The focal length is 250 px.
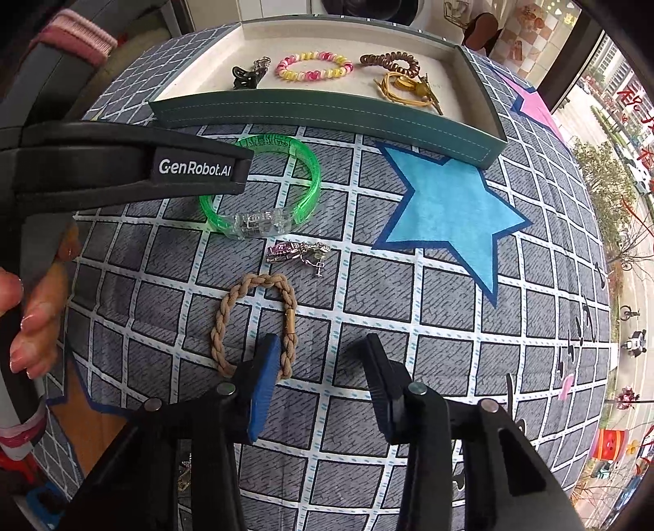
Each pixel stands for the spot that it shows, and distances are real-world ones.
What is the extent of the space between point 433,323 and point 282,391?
0.089 m

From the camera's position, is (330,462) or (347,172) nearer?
(330,462)

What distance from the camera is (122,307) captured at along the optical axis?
129mm

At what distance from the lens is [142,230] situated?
0.468ft

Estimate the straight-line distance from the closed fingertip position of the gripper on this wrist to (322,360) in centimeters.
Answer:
0.8

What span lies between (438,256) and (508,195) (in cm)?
9.7

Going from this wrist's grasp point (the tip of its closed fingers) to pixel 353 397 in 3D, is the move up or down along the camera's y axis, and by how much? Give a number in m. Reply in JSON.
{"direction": "down", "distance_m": 0.024}

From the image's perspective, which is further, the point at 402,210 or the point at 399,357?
the point at 402,210

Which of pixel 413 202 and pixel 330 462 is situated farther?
pixel 413 202

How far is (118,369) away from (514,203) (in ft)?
1.030

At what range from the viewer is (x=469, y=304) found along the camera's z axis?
13.0cm

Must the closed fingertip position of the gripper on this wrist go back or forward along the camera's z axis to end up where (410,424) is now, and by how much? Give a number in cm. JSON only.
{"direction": "back", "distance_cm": 6.3}

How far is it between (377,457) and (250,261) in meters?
0.131

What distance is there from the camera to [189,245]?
0.140 meters

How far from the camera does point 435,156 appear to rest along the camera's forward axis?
0.158m

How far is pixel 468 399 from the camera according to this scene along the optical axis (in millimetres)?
116

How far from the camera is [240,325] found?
0.128m

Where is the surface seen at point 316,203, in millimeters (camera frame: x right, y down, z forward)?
(-2, -45, 145)

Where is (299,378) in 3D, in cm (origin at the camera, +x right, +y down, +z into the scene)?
(-1.0, 5.1, 12.1)

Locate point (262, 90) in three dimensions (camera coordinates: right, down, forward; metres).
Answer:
(-0.039, -0.126, 0.130)

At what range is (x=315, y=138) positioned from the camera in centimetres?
16.0

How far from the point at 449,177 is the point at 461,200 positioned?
0.019 metres

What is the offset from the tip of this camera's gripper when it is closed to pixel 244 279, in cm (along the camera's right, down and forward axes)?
(-4.2, -3.6, 0.3)

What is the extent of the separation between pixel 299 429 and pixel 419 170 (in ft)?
0.584

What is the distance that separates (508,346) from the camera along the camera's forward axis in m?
0.123
